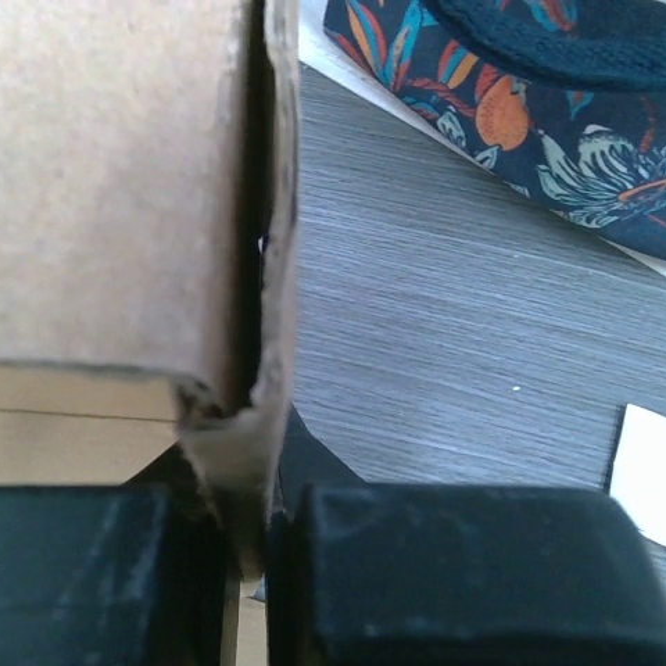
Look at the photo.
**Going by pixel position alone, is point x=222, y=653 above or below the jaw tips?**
below

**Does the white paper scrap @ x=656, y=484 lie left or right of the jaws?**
right

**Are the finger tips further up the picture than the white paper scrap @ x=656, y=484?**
yes

